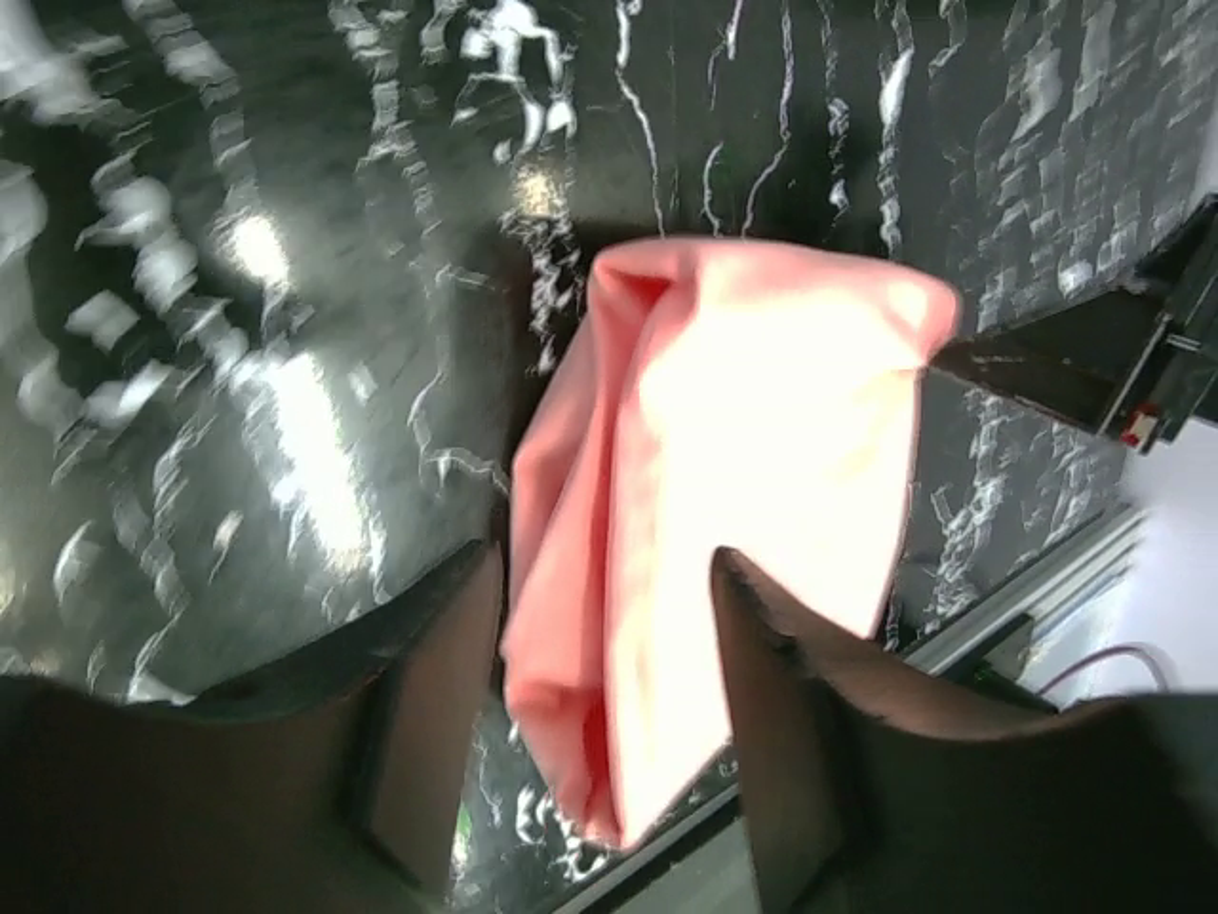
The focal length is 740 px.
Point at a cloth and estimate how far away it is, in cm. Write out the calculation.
Location: (729, 404)
Edges: (623, 845), (770, 244)
Size in the image = sqrt((770 - 623)^2 + (845 - 244)^2) = 619 px
True size ≈ 22.2 cm
Distance from the camera = focal length * true size / size in the image = 740 * 22.2 / 619 = 26.5 cm
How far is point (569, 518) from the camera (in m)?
0.258
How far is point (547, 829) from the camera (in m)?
0.356
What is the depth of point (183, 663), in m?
0.228
